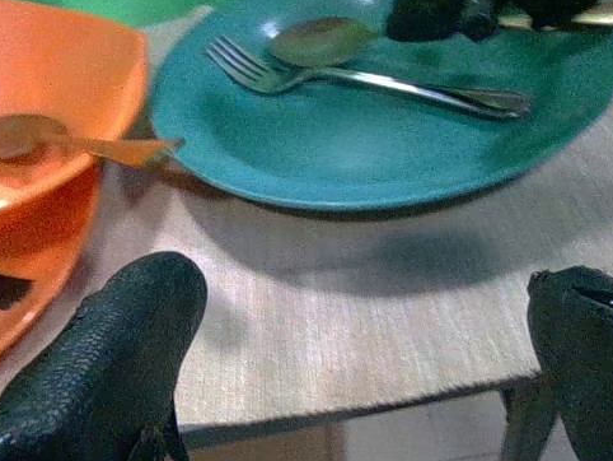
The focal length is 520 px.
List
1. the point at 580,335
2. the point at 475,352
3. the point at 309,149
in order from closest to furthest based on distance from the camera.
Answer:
the point at 580,335 → the point at 475,352 → the point at 309,149

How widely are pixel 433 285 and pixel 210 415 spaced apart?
0.09m

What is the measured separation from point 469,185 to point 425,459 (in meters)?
0.68

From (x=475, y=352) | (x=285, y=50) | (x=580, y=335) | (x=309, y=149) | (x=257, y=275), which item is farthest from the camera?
(x=285, y=50)

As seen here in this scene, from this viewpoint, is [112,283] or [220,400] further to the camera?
[220,400]

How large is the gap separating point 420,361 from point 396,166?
9.3 centimetres

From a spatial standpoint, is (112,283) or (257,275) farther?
(257,275)

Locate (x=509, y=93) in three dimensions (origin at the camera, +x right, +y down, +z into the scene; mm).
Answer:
(94, -63, 238)

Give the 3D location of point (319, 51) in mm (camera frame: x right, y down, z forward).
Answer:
(8, -101, 295)

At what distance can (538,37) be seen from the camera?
0.822 feet

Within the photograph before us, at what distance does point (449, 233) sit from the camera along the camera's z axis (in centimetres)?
20.7

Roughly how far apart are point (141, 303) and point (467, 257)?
149mm

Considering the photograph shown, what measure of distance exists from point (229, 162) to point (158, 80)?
0.08 metres

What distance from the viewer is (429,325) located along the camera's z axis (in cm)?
18.5

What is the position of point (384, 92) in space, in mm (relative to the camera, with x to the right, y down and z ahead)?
(41, -72, 272)

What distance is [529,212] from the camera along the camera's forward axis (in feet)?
0.68

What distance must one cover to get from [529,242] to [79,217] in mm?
192

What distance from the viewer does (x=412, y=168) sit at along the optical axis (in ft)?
0.75

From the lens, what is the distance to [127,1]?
0.39 meters

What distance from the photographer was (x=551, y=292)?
0.297 feet

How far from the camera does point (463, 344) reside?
0.584ft

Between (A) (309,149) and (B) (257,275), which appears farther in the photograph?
(A) (309,149)

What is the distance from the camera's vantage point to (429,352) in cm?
17.9
